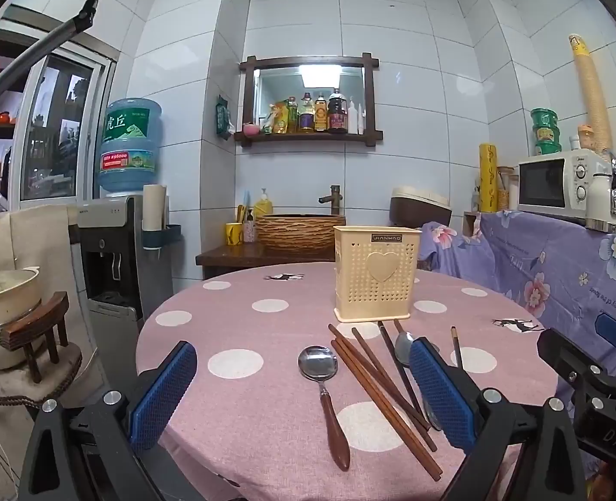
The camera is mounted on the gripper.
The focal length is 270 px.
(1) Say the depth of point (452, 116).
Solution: about 1.228 m
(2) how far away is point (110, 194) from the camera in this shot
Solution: about 0.833 m
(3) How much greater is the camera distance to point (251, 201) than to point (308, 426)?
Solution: about 1.209 m
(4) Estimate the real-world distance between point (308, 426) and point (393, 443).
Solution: about 0.079 m
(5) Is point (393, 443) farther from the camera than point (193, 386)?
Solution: nope
